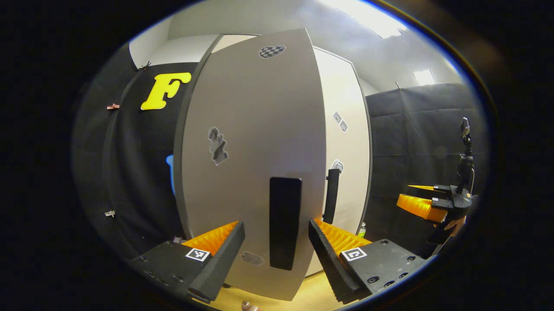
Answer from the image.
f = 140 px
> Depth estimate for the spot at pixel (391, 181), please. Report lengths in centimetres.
Somewhere near 84.9 centimetres.
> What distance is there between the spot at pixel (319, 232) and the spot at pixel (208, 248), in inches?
approx 4.0 inches
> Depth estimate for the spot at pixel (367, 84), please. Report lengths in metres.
Depth: 2.009 metres.
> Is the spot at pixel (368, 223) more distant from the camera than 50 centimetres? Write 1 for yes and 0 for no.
1
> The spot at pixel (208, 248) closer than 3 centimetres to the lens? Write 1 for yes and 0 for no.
0
